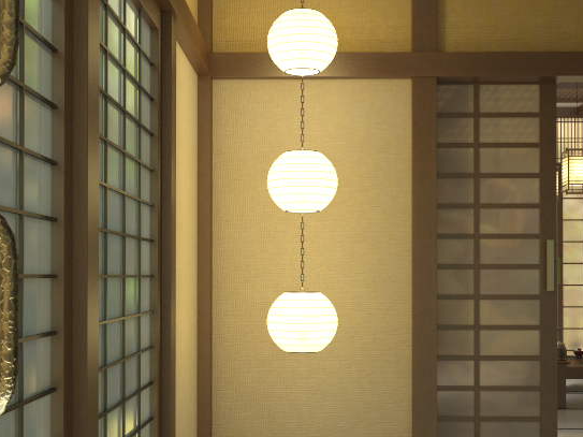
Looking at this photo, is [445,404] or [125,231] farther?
[445,404]

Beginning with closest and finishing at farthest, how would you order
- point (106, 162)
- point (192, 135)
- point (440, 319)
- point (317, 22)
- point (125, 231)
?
1. point (106, 162)
2. point (125, 231)
3. point (317, 22)
4. point (192, 135)
5. point (440, 319)

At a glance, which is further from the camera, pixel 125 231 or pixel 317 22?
pixel 317 22

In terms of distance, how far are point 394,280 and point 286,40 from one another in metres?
1.58

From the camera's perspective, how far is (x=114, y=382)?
3288 millimetres

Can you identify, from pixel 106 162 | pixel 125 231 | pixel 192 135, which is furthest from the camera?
pixel 192 135

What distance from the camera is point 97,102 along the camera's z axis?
2763mm

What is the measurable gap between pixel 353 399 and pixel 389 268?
0.79m

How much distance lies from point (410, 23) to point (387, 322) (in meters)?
1.75

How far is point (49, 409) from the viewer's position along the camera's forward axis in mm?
2491

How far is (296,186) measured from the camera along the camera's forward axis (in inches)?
185

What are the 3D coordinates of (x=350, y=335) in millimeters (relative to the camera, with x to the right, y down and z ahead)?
(343, 680, 5498)

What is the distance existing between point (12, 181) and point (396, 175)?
357cm

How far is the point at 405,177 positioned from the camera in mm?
5546

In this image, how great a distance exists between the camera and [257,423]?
18.0 feet

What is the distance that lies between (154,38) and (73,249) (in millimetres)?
1696

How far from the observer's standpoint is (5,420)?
7.01 feet

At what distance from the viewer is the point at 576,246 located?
10921mm

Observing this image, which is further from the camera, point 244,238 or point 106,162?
point 244,238

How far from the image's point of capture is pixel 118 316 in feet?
11.1

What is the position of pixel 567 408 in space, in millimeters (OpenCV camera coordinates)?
(2235, 1538, 7617)

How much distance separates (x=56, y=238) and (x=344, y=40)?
3384mm

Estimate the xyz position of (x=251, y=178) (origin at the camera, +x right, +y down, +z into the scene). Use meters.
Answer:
(-0.23, -0.23, 5.57)
